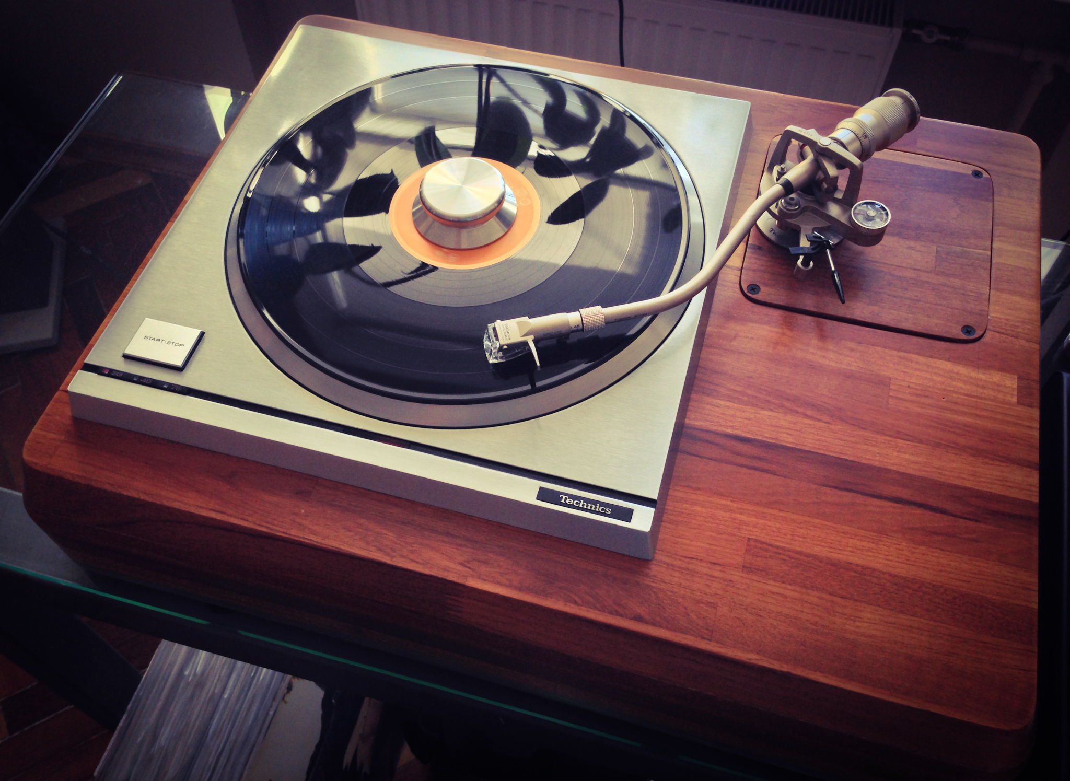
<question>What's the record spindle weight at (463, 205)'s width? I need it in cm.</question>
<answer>6.7</answer>
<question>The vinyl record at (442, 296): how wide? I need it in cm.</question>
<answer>30.3</answer>
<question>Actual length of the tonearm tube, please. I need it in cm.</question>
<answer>31.1</answer>
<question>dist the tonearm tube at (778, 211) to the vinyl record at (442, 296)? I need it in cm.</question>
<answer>23.0</answer>
